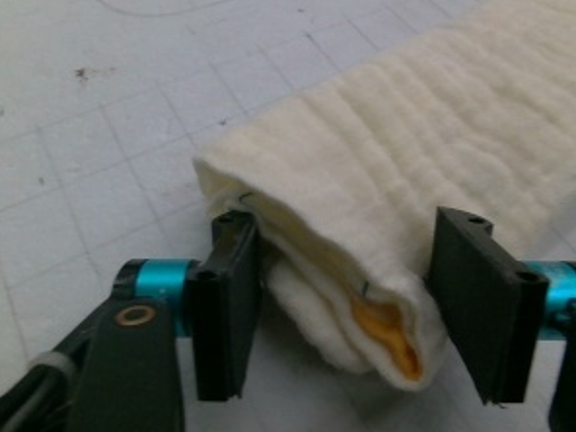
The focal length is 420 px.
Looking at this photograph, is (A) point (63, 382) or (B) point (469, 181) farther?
(B) point (469, 181)

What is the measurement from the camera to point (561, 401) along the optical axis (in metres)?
0.064

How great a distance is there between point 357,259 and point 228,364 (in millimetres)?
31

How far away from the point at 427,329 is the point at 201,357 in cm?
4.3

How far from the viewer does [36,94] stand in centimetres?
14.2

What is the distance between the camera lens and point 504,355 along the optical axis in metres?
0.063

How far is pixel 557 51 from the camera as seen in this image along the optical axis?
120 mm

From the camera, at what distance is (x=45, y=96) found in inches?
5.57

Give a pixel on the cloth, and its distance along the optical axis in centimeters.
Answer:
(438, 135), 10.0 centimeters

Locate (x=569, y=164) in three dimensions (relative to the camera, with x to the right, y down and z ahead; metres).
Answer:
(0.068, -0.012, 0.098)

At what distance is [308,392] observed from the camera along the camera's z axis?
9.8 cm

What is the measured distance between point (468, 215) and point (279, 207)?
0.127 ft

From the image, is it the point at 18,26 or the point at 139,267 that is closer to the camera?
the point at 139,267

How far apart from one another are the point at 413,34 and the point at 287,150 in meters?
0.105

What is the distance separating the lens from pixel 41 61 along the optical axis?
0.150m

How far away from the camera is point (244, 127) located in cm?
9.7

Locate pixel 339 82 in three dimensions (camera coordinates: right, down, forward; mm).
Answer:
(13, -34, 109)
